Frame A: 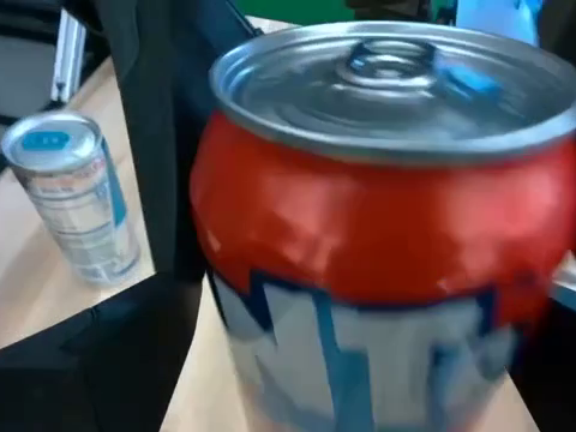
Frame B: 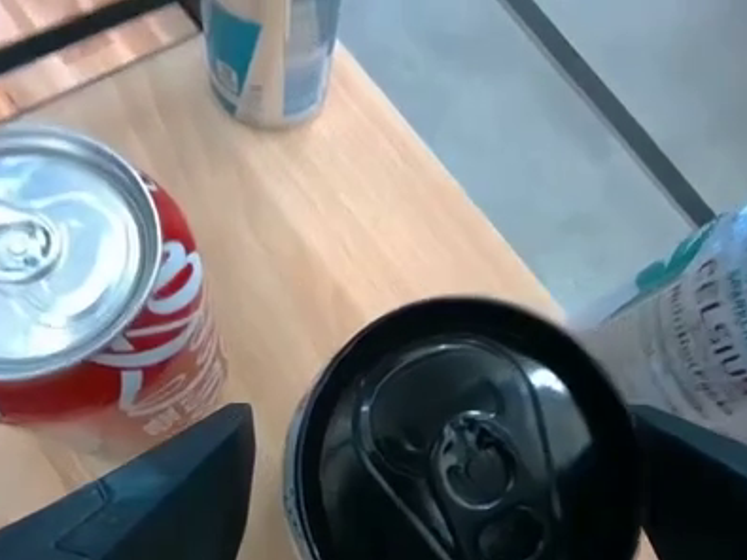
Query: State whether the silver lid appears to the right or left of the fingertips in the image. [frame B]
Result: left
